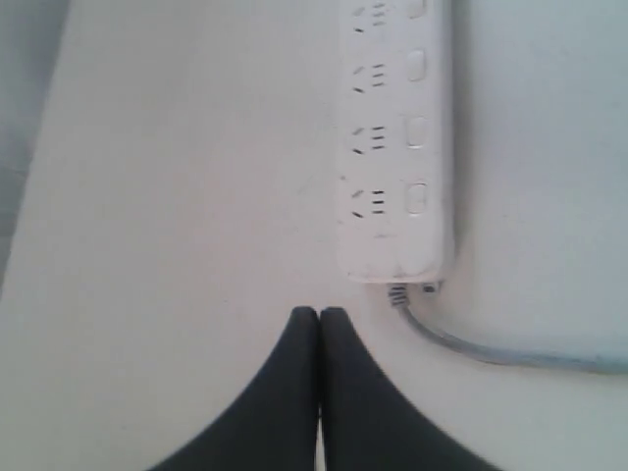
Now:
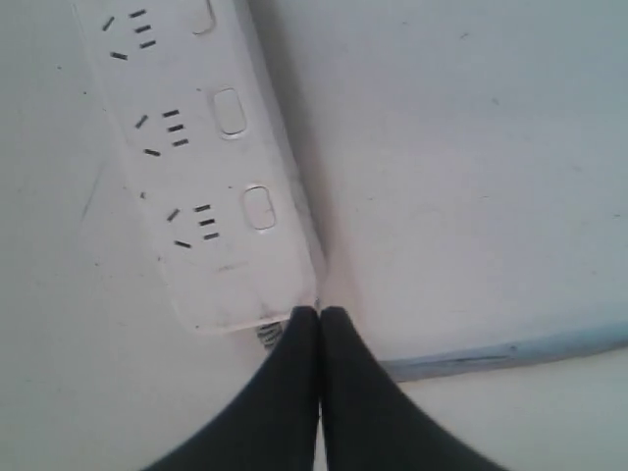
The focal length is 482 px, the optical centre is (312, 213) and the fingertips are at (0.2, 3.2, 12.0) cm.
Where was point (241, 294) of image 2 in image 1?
[385, 256]
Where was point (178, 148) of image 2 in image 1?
[375, 151]
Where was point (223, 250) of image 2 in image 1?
[383, 223]
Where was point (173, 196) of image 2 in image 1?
[361, 181]
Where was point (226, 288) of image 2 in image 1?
[376, 250]
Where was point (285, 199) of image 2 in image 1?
[436, 194]
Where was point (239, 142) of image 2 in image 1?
[417, 151]
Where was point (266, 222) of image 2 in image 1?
[418, 209]
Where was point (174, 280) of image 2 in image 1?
[343, 237]
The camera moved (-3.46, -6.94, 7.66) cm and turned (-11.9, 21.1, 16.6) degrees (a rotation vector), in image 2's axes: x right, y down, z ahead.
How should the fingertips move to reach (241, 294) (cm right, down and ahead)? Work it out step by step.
Same point in image 1: (385, 256)
Lens distortion: small
Without the rotation = (385, 256) rotated by (11.9, -21.1, -16.6) degrees = (202, 159)
Disparity in y = 159 - 294 = -135 px
Pixels from centre = 159 - 213 = -54 px
Depth = (focal length * move down - pixels from centre * move ahead) / disparity = (482 * (-6.94) - (-54) * 7.66) / (-135) = (-3345.08 - (-413.64)) / (-135) = -2931.44 / (-135) = 21.7 cm
Right of the camera = (x - centre x) * depth / focal length = (241 - 312) * 21.7 / 482 = -3.2 cm
Down from the camera = (y - centre y) * depth / focal length = (294 - 213) * 21.7 / 482 = 3.6 cm
Offset = (right, down, depth) - fingertips = (-3.2, 3.6, 21.7) - (0.2, 3.2, 12.0) = (-3.4, 0.4, 9.7) cm
Between the fingers? no
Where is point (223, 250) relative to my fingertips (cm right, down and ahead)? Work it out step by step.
Same point in image 1: (383, 223)
Lens distortion: small
Without the rotation = (383, 223) rotated by (11.9, -21.1, -16.6) degrees = (190, 126)
Disparity in y = 126 - 250 = -124 px
Pixels from centre = 126 - 213 = -87 px
Depth = (focal length * move down - pixels from centre * move ahead) / disparity = (482 * (-6.94) - (-87) * 7.66) / (-124) = (-3345.08 - (-666.42)) / (-124) = -2678.66 / (-124) = 21.6 cm
Right of the camera = (x - centre x) * depth / focal length = (223 - 312) * 21.6 / 482 = -4.0 cm
Down from the camera = (y - centre y) * depth / focal length = (250 - 213) * 21.6 / 482 = 1.7 cm
Offset = (right, down, depth) - fingertips = (-4.0, 1.7, 21.6) - (0.2, 3.2, 12.0) = (-4.2, -1.5, 9.6) cm
Between the fingers? no
